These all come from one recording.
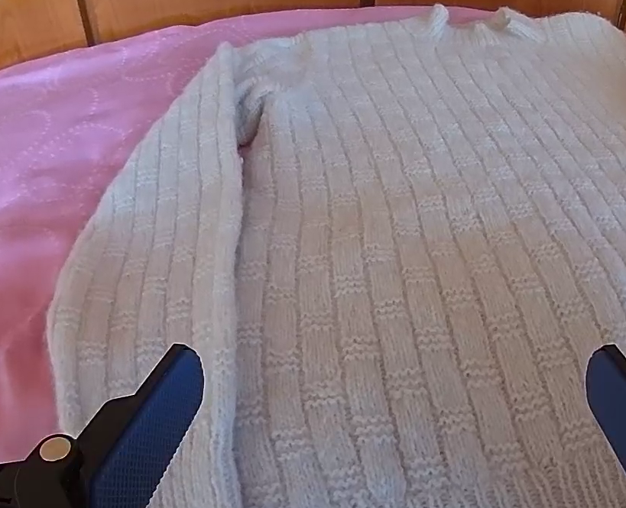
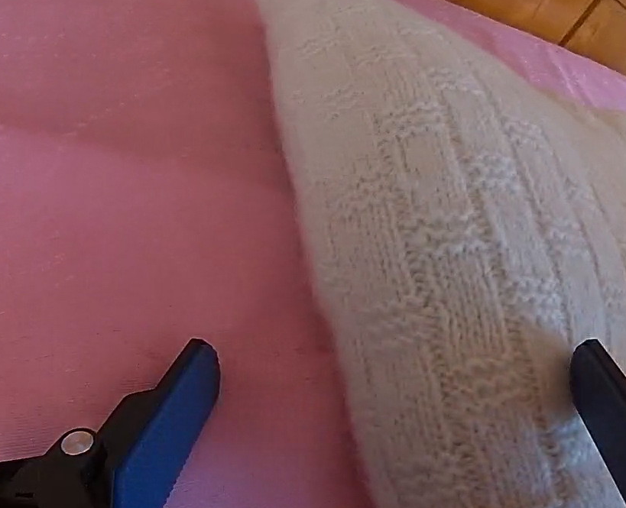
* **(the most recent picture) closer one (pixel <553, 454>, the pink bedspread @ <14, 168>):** pixel <553, 454>
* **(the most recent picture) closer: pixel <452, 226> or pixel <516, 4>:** pixel <452, 226>
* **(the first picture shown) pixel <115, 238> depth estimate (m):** 0.26
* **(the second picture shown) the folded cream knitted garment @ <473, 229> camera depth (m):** 0.12
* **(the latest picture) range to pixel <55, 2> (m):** 0.19
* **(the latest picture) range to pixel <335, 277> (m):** 0.13
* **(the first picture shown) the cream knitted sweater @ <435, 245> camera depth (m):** 0.23
